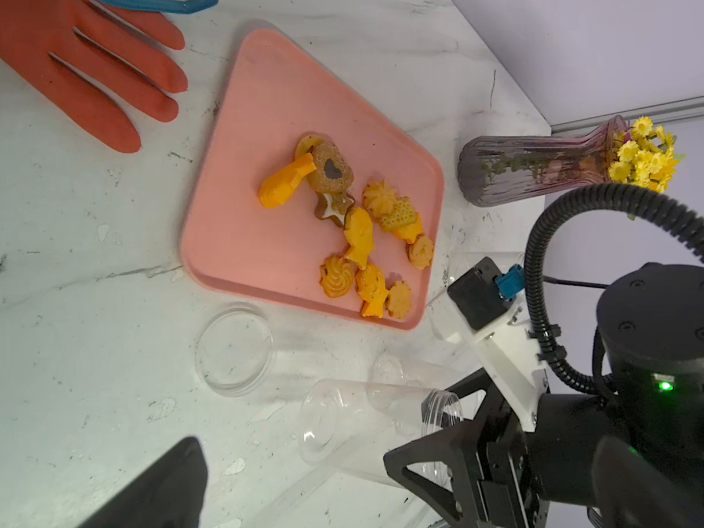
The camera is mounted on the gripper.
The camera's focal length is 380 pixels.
### How far is the red rubber glove located at (x=12, y=34) located from point (x=507, y=94)?
Around 66.8 cm, point to point.

### Is the cookies located at (x=357, y=236) less than 20 cm from the camera? Write 1 for yes and 0 for no.
0

### How far does the camera sit from the red rubber glove located at (x=12, y=34)?
I'd say 23.9 cm.

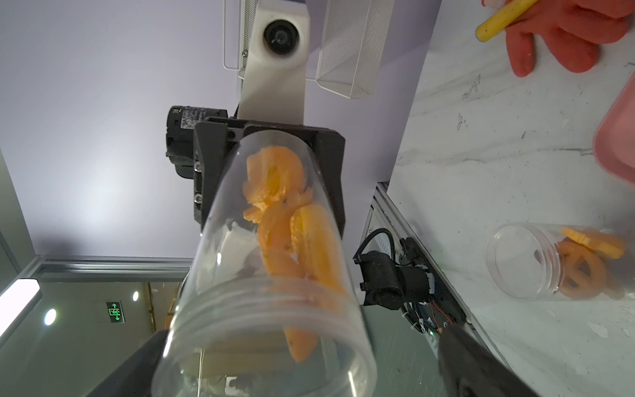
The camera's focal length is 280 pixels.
### How far is point (x=130, y=77) located from point (x=50, y=267)?
Around 55.9 cm, point to point.

### Is point (x=513, y=107) less than 20 cm from the camera? Write 1 for yes and 0 for no.
0

### How far does the camera sit from point (x=36, y=128)?
I'd say 58.8 cm.

